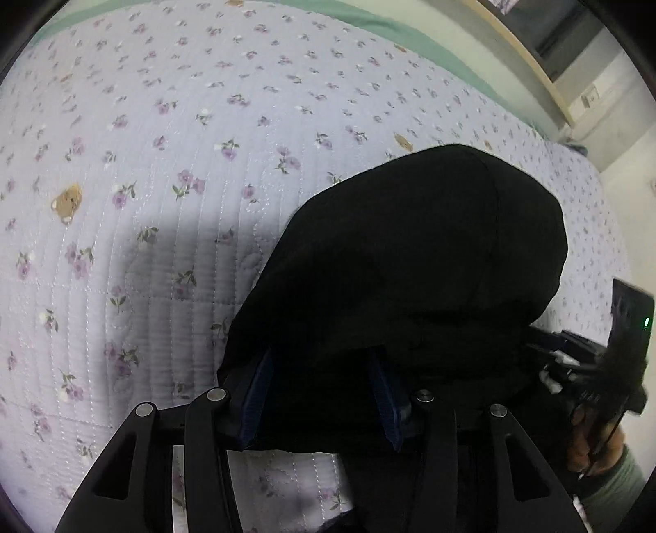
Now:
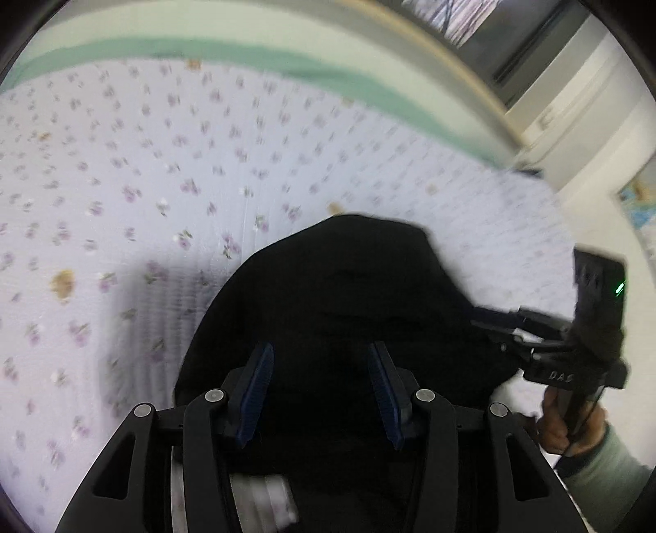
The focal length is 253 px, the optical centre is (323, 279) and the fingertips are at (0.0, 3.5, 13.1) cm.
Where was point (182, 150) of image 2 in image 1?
[225, 71]
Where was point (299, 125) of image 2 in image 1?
[355, 62]
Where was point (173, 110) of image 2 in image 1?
[213, 40]
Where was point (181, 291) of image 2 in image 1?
[221, 208]
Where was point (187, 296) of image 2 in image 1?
[229, 215]
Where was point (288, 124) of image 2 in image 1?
[343, 59]
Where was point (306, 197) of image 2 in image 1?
[370, 124]
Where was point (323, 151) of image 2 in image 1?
[382, 87]
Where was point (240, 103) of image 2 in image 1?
[289, 37]
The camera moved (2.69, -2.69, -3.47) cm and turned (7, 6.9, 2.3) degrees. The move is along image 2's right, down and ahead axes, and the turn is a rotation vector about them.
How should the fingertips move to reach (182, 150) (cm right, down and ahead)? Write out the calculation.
Match in image 1: (225, 71)
Lens distortion: too large to triangulate
Depth ≈ 18.0 cm
Right of the camera ≈ -12.7 cm
Down from the camera ≈ -11.6 cm
Offset = (right, down, depth) − fingertips = (-12.7, -11.6, 18.0) − (0.0, 3.5, 13.1) = (-12.7, -15.1, 4.9) cm
Between the fingers? no
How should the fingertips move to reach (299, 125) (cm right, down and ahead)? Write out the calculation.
Match in image 1: (355, 62)
Lens distortion: too large to triangulate
Depth ≈ 26.0 cm
Right of the camera ≈ -2.8 cm
Down from the camera ≈ -18.2 cm
Offset = (right, down, depth) − fingertips = (-2.8, -18.2, 26.0) − (0.0, 3.5, 13.1) = (-2.8, -21.7, 12.9) cm
Between the fingers? no
